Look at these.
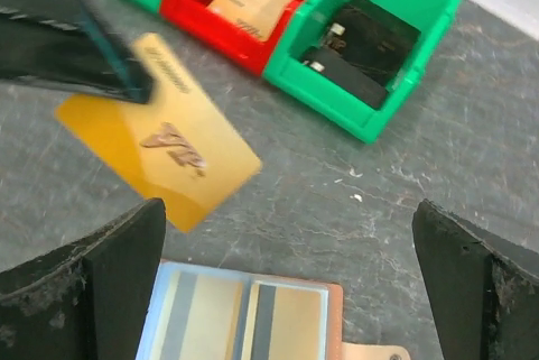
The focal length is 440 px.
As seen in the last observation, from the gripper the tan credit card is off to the left.
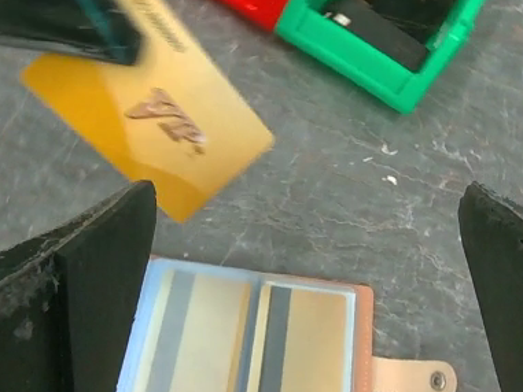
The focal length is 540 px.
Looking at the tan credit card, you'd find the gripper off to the right in this shot.
